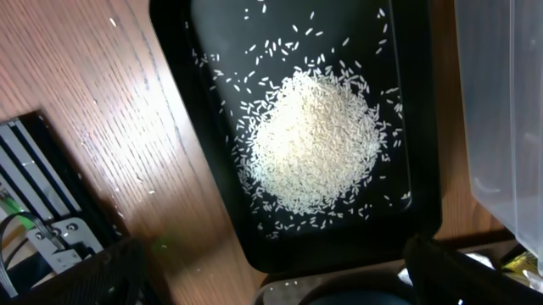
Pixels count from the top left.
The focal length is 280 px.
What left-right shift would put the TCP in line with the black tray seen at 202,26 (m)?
left 0.058 meters
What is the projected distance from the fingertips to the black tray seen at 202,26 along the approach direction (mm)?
approximately 179 millimeters
